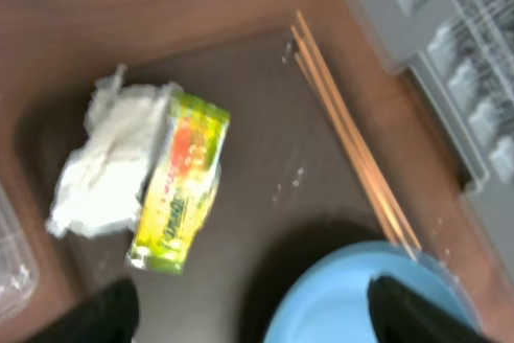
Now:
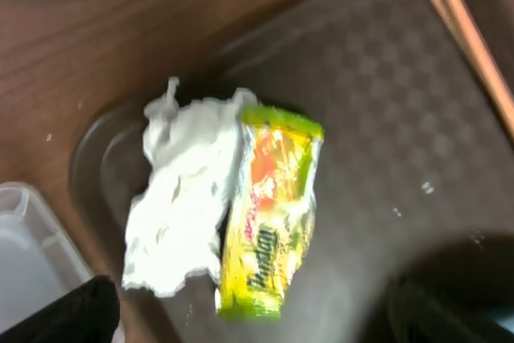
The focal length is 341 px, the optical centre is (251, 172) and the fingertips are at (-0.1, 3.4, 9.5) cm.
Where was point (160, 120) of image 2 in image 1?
[107, 91]
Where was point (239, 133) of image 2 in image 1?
[168, 112]
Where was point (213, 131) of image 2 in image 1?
[148, 107]
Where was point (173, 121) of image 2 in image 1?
[118, 94]
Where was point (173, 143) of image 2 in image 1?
[116, 111]
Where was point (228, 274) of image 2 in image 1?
[142, 230]
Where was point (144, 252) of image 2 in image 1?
[74, 196]
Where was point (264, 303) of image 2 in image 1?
[169, 259]
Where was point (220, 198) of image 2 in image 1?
[146, 161]
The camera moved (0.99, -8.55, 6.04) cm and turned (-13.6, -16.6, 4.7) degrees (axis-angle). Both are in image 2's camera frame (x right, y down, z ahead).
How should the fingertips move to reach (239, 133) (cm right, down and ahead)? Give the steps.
Match in image 1: (168, 112)
Lens distortion: small
Corrected for the turn = (168, 112) rotated by (13.6, 16.6, -4.7) degrees = (258, 29)
Shift in y = 29 - 133 = -104 px
Pixels from centre = 29 - 172 = -143 px
Depth = (focal length * move down - pixels from centre * move ahead) / shift = (341 * (-8.55) - (-143) * 6.04) / (-104) = (-2915.55 - (-863.72)) / (-104) = -2051.83 / (-104) = 19.7 cm
Right of the camera = (x - centre x) * depth / focal length = (239 - 251) * 19.7 / 341 = -0.7 cm
Down from the camera = (y - centre y) * depth / focal length = (133 - 172) * 19.7 / 341 = -2.3 cm
Offset = (right, down, depth) - fingertips = (-0.7, -2.3, 19.7) - (-0.1, 3.4, 9.5) = (-0.6, -5.7, 10.2) cm
Is that point where the fingertips would close? no
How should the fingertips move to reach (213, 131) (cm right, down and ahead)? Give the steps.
Match in image 1: (148, 107)
Lens distortion: small
Corrected for the turn = (148, 107) rotated by (13.6, 16.6, -4.7) degrees = (238, 27)
Shift in y = 27 - 131 = -104 px
Pixels from centre = 27 - 172 = -145 px
Depth = (focal length * move down - pixels from centre * move ahead) / shift = (341 * (-8.55) - (-145) * 6.04) / (-104) = (-2915.55 - (-875.8)) / (-104) = -2039.75 / (-104) = 19.6 cm
Right of the camera = (x - centre x) * depth / focal length = (213 - 251) * 19.6 / 341 = -2.2 cm
Down from the camera = (y - centre y) * depth / focal length = (131 - 172) * 19.6 / 341 = -2.4 cm
Offset = (right, down, depth) - fingertips = (-2.2, -2.4, 19.6) - (-0.1, 3.4, 9.5) = (-2.1, -5.8, 10.1) cm
Is that point where the fingertips would close? no
